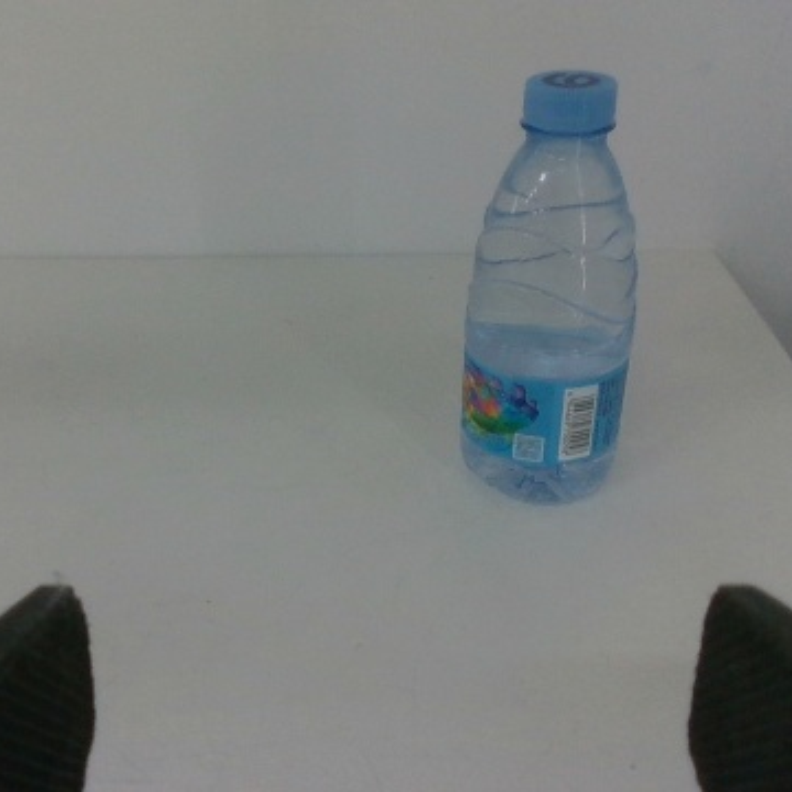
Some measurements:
Query: Please work out how wide the bottle is.
Result: Approximately 59 millimetres
Query: What's the distance to the bottle from the camera position?
Result: Approximately 361 millimetres
Query: How long does the bottle measure from end to end?
Result: Approximately 162 millimetres
